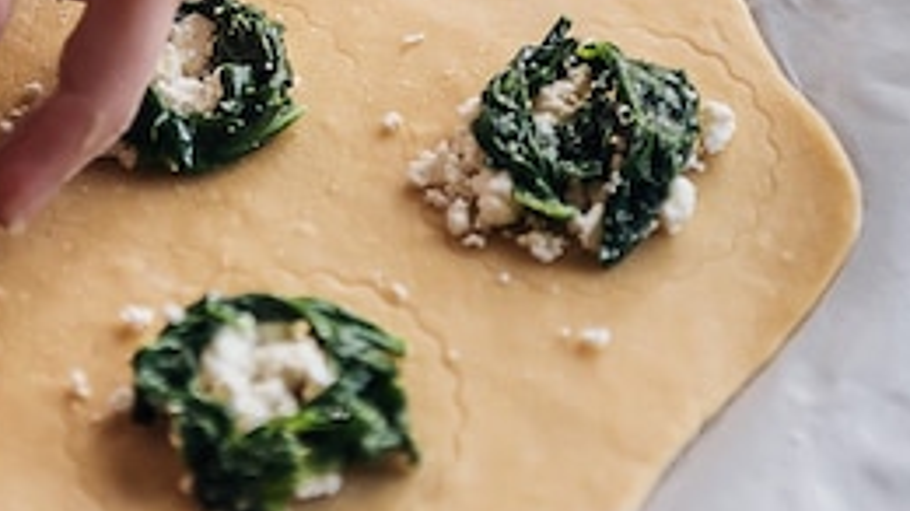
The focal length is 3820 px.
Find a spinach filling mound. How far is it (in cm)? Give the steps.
Pixel: (575, 152)
Edges: (414, 183), (733, 117)
Size in the image = √((733 − 414)² + (183 − 117)²) = 326 px
Physical size ≈ 4.9 cm
Distance from the camera = focal length × physical size / size in the image = 3820 × 4.9 / 326 = 57.4 cm
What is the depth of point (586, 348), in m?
0.564
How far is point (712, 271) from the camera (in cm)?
57.5
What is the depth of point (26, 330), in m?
0.566
